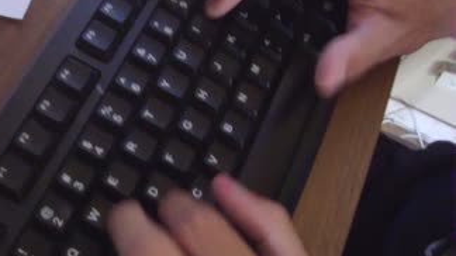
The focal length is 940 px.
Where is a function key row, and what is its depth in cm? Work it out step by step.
Position in the image: (44, 128)
Endpoints: (3, 190), (85, 64)
Apparent span = sqrt((85 - 3)^2 + (190 - 64)^2) = 150 px
Actual span ≈ 5.9 cm
Distance from the camera = focal length * actual span / apparent span = 940 * 5.9 / 150 = 37.0 cm
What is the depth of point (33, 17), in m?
0.416
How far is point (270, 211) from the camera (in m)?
0.376
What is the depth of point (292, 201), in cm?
40.8
